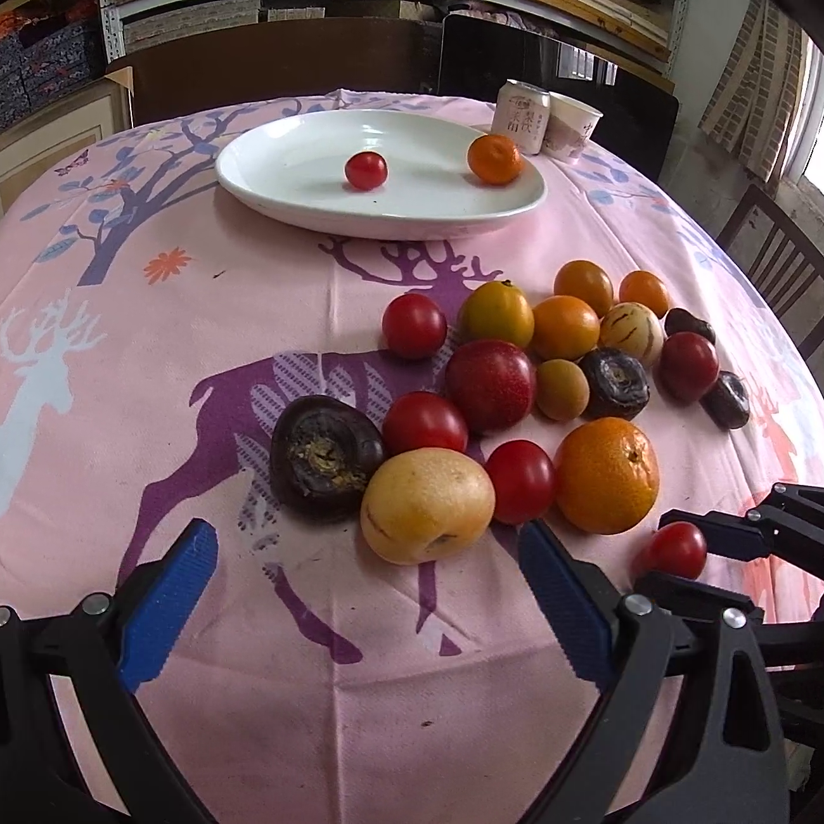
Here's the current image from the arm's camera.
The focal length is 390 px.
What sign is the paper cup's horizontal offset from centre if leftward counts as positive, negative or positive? negative
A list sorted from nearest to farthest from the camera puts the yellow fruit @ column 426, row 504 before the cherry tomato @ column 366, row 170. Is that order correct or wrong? correct
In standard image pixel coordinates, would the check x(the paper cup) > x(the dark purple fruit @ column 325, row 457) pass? yes
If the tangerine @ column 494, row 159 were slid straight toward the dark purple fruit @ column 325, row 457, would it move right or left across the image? left
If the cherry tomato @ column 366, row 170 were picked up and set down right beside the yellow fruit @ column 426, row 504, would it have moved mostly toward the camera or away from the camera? toward the camera
